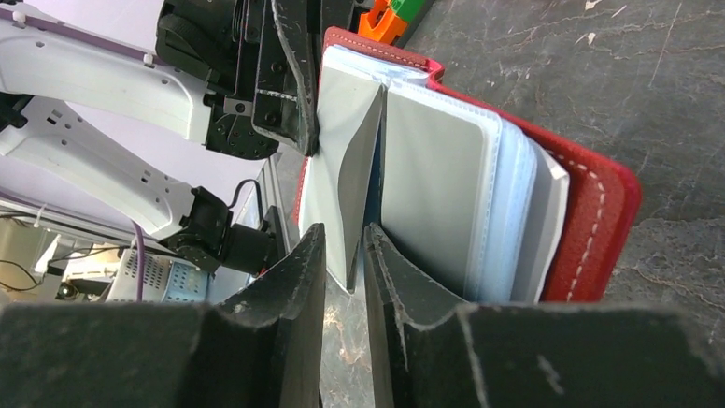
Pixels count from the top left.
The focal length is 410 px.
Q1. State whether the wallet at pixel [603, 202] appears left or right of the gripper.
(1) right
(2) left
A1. 1

